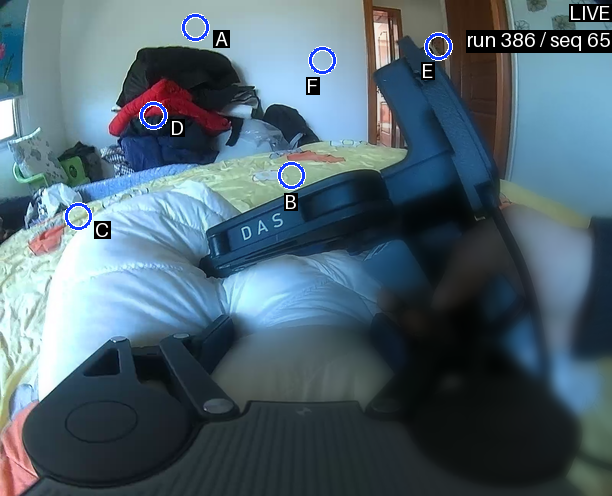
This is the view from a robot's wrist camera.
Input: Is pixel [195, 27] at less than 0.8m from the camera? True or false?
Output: false
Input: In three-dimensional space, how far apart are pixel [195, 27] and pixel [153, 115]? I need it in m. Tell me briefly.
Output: Straight-line distance, pixel [195, 27] to pixel [153, 115]: 0.95m.
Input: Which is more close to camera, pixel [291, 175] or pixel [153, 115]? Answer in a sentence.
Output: Looking at pixel [291, 175] and pixel [153, 115], the camera sits closer to pixel [291, 175].
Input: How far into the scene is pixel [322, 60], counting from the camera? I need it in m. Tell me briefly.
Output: The photo places pixel [322, 60] at a depth of 1.63m.
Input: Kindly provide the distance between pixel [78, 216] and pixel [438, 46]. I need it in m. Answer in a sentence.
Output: The vector from pixel [78, 216] to pixel [438, 46] has a length of 3.33m.
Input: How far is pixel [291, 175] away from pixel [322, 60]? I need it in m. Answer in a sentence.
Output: The vector from pixel [291, 175] to pixel [322, 60] has a length of 1.64m.
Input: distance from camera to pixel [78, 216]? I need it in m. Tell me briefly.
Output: Looking through the camera, pixel [78, 216] is about 0.43m away.
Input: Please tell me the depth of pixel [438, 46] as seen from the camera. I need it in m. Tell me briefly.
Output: Pixel [438, 46] lies at roughly 2.18m from the camera.
